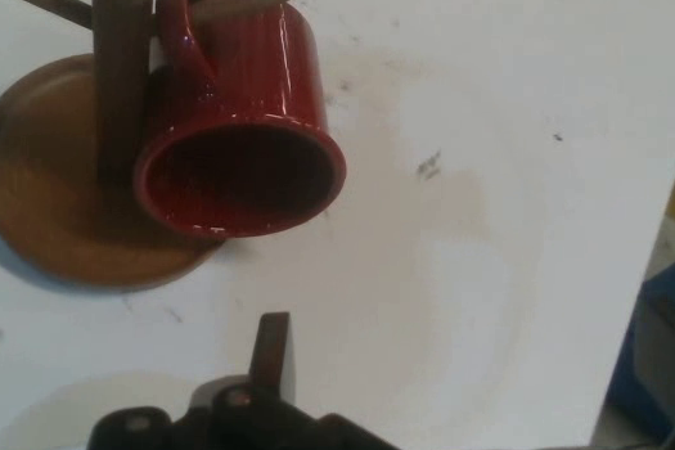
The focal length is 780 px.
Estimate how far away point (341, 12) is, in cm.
54.4
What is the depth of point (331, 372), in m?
0.422
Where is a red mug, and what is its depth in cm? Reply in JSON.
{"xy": [238, 160], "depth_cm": 41.3}
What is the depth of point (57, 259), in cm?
40.1
